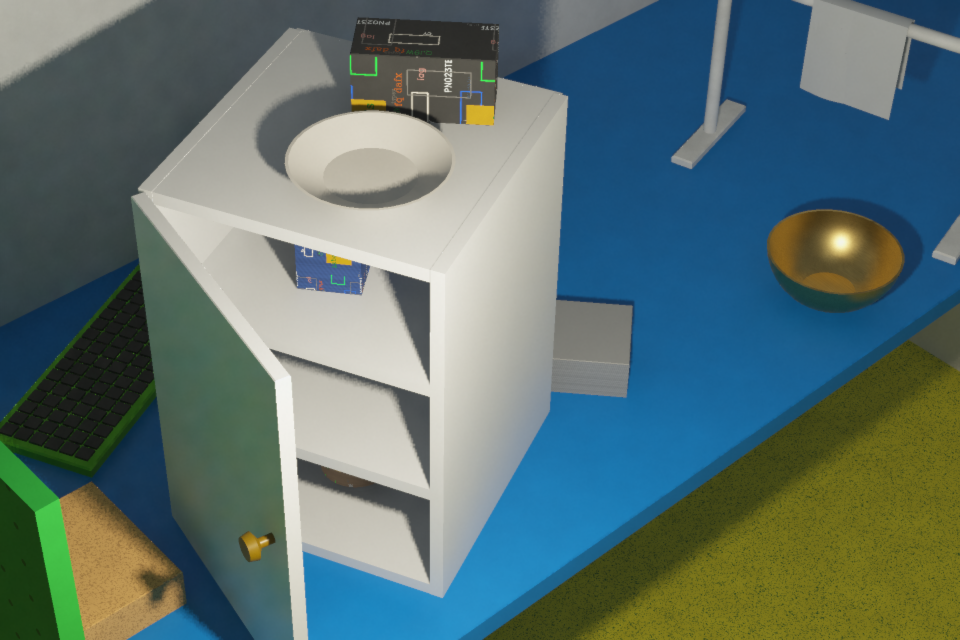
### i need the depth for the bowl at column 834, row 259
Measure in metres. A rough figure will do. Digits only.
2.3

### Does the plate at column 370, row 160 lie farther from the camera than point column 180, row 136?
No

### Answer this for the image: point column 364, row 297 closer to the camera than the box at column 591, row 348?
Yes

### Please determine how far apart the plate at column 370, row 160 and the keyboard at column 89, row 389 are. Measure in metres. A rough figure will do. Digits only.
0.5

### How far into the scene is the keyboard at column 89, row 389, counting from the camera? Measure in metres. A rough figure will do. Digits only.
2.1

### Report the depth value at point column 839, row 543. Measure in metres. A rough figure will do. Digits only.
2.9

